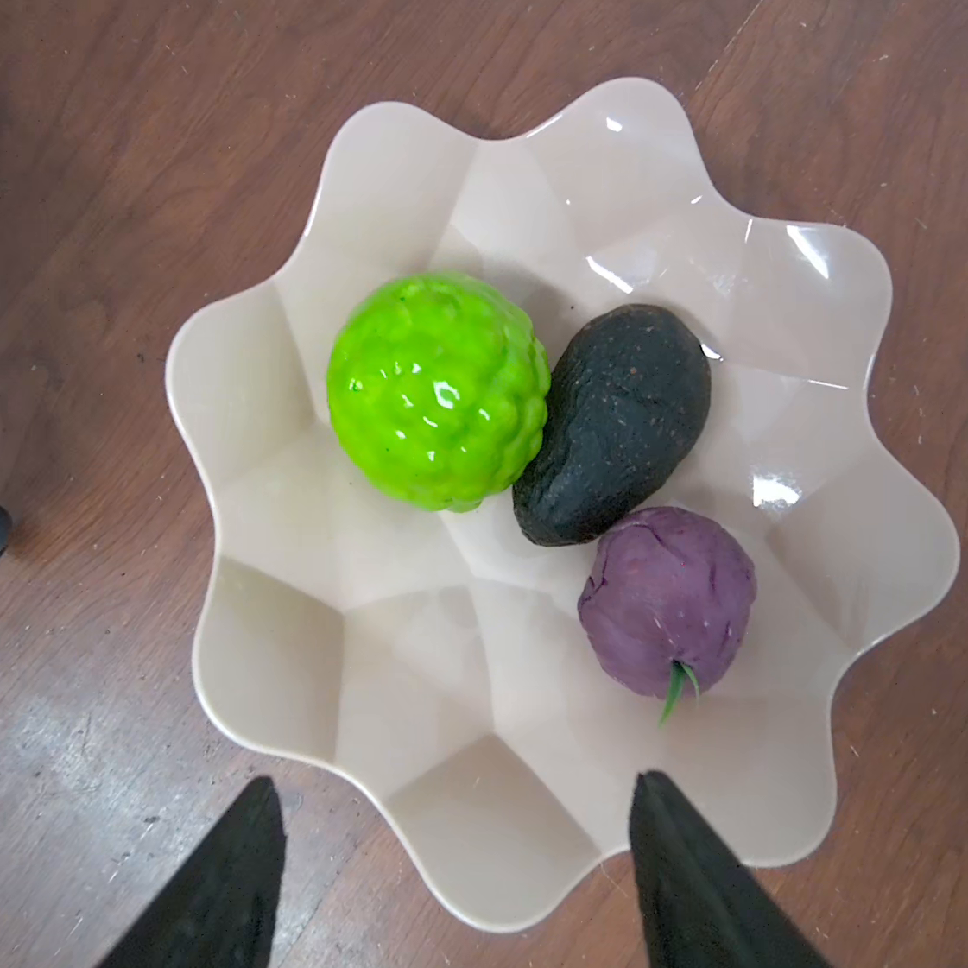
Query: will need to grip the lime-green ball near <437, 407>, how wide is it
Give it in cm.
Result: 7.0 centimeters
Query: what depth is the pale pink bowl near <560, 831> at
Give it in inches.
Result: 7.3 inches
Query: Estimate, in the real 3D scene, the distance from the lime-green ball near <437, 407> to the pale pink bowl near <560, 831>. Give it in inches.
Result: 5.2 inches
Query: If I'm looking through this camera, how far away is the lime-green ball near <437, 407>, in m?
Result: 0.173 meters
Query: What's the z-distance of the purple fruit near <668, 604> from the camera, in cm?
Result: 17.8 centimeters
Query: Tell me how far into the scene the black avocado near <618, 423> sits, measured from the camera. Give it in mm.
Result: 197 millimeters
